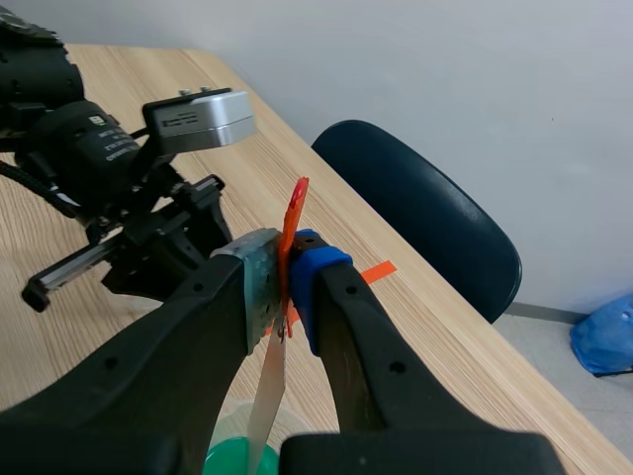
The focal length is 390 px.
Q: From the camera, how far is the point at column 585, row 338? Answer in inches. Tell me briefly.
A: Maybe 66.8in.
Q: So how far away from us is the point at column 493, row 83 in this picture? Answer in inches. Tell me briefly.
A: 37.7in from the camera.
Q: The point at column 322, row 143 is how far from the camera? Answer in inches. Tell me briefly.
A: About 28.5in.
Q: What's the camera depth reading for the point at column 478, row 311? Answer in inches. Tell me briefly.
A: Roughly 22.6in from the viewpoint.
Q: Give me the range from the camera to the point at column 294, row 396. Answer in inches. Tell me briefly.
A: Approximately 15.0in.
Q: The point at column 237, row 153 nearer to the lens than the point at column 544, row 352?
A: Yes
